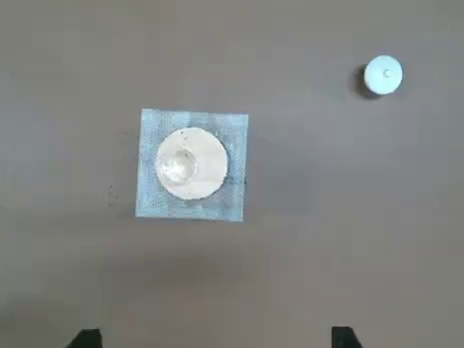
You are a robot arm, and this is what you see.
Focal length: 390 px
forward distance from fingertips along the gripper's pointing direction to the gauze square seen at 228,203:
30.5 cm.
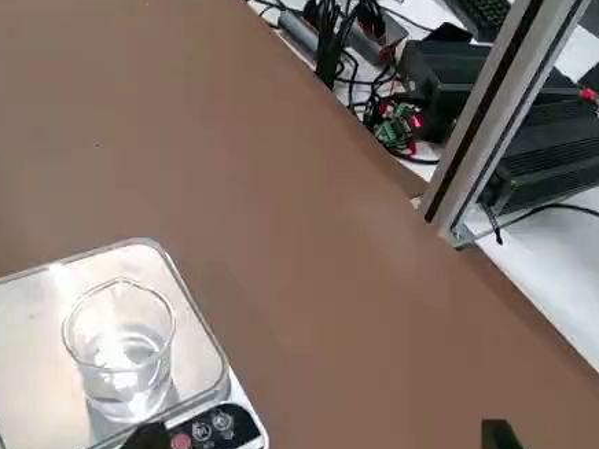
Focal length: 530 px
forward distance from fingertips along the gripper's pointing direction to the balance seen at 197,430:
18.6 cm.
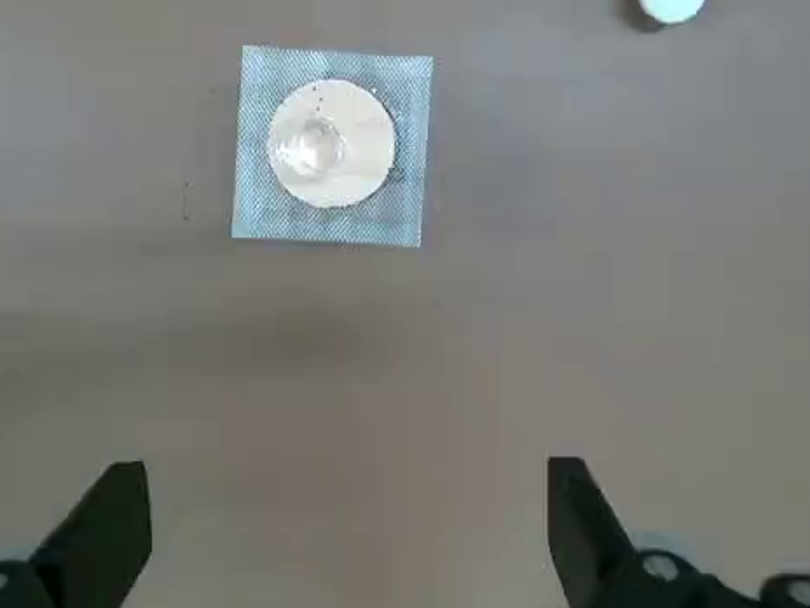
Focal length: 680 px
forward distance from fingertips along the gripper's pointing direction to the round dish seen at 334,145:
29.0 cm.
